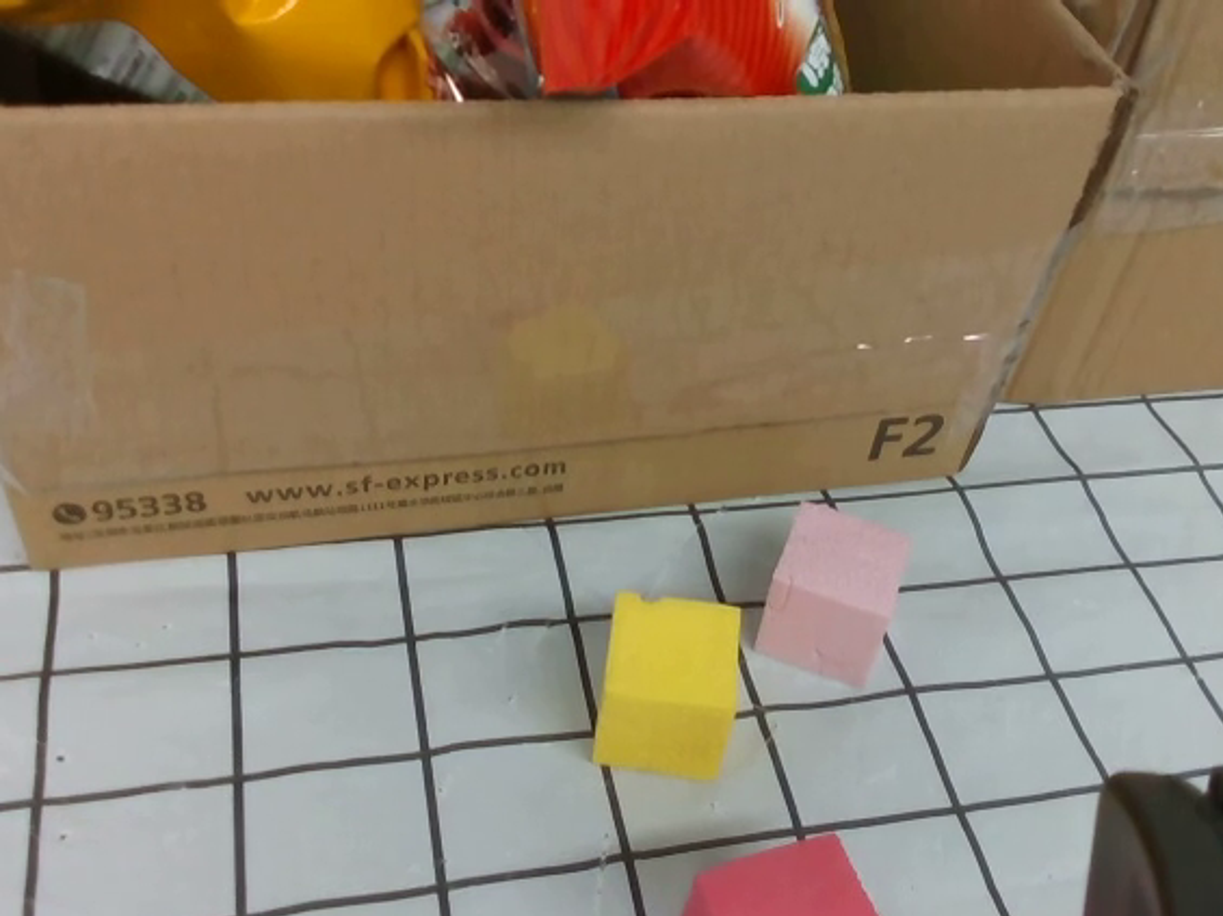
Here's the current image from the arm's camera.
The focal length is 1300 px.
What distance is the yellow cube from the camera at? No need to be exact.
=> approx. 359mm
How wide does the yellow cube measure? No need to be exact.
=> approx. 37mm
